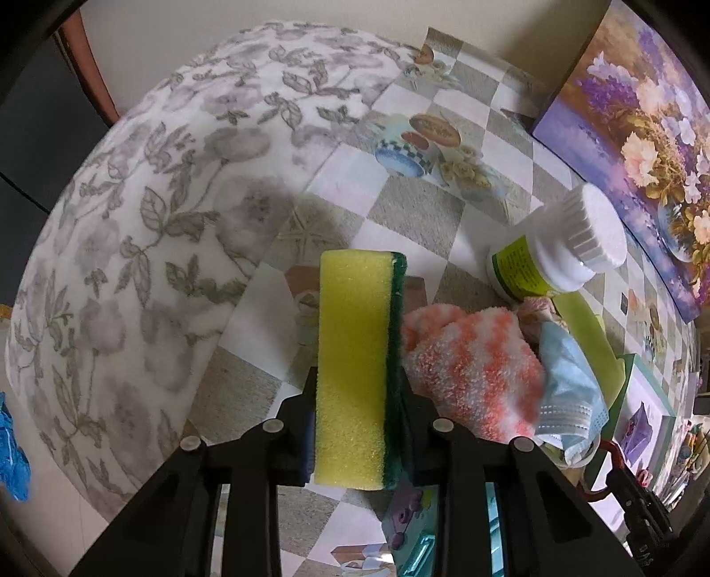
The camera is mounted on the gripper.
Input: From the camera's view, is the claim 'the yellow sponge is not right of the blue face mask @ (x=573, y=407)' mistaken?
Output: no
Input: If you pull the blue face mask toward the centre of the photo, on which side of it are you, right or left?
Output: left
